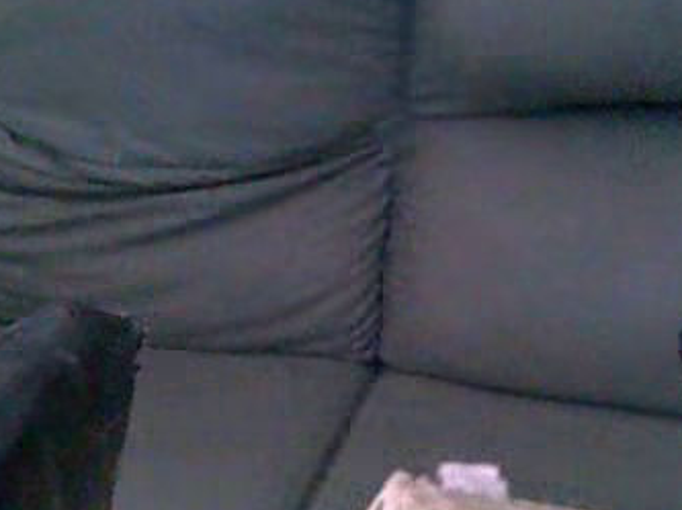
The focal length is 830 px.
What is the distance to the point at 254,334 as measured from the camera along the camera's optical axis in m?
0.800

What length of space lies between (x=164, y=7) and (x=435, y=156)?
0.277 meters

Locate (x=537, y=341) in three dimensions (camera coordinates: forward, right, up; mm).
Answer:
(723, 172, -75)

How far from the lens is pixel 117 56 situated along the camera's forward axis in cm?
75.6

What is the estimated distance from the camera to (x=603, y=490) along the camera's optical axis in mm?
621

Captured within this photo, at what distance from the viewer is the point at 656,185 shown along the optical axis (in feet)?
2.289

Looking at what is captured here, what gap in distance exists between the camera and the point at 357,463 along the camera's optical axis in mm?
668

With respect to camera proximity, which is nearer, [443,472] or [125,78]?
[443,472]

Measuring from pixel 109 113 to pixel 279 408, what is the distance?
316 mm

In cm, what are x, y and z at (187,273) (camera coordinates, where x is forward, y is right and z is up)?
(80.1, -14.8, -1.8)

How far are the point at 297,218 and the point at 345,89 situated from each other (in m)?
0.128

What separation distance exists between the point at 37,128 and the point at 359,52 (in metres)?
0.317

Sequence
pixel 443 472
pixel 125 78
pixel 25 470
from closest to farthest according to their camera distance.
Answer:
pixel 25 470, pixel 443 472, pixel 125 78

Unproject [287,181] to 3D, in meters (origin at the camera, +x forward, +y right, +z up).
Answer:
(0.790, -0.050, 0.070)

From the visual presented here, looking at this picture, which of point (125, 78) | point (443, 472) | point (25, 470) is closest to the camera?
point (25, 470)

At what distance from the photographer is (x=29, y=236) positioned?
2.716 feet

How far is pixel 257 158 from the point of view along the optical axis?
780 millimetres

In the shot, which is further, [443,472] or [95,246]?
[95,246]

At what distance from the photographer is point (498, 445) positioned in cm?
67.7

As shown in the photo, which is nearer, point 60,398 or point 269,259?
point 60,398

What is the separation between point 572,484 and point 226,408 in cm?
29.8

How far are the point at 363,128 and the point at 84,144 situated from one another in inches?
10.42

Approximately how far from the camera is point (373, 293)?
2.615 feet
